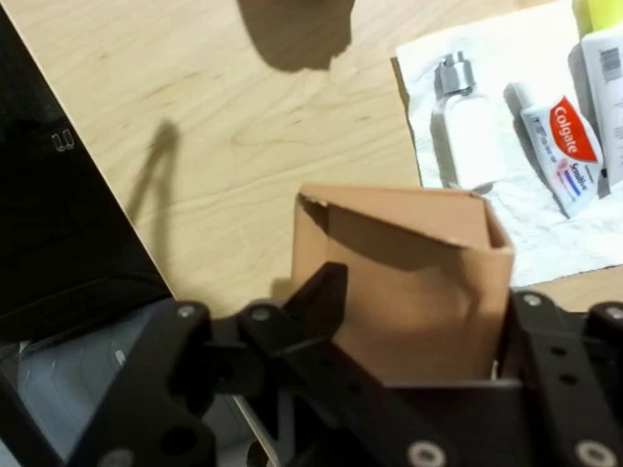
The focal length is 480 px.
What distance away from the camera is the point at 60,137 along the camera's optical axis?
2.630ft

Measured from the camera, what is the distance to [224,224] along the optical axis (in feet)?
1.004

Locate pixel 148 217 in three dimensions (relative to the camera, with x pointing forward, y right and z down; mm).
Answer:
(301, -103, -10)

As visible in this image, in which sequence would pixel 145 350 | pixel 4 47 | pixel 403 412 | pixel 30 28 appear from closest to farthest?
pixel 403 412
pixel 145 350
pixel 30 28
pixel 4 47

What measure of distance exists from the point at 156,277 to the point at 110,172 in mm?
588

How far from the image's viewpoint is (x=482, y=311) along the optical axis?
0.138 m

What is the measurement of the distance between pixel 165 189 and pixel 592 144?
268 millimetres

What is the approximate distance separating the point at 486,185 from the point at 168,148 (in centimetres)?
20.3

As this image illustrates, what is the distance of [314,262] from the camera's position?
0.163 m

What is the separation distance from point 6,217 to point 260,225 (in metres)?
0.713

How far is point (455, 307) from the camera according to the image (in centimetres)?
14.2

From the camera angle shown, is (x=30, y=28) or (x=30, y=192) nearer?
(x=30, y=28)

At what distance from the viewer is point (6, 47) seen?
3.176 feet

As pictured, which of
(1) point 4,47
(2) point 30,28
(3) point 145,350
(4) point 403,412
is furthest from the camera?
(1) point 4,47

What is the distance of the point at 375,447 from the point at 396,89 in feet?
0.842

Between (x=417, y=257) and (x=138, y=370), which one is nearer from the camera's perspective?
(x=138, y=370)

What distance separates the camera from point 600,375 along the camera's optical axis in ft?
0.299

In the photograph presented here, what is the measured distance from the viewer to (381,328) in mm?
154

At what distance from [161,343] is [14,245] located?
0.872 m

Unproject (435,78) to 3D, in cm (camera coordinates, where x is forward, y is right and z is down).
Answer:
(29.1, 7.5, -9.5)

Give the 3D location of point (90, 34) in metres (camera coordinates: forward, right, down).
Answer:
(0.274, -0.127, -0.115)

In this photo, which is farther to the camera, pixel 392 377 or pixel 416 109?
pixel 416 109

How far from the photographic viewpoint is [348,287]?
0.519 ft
